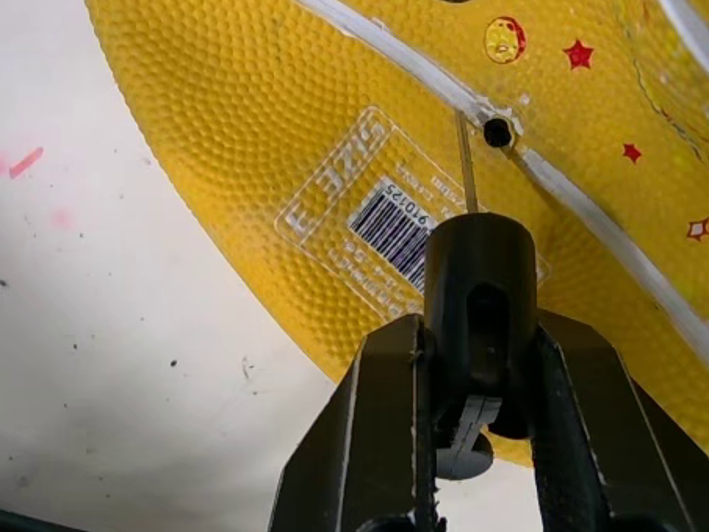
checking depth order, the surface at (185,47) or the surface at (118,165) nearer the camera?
surface at (185,47)
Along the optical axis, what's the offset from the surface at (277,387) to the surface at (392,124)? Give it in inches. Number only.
-2.9
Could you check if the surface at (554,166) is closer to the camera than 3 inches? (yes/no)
no
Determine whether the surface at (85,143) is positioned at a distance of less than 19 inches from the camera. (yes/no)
yes
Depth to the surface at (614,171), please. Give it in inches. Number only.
4.0
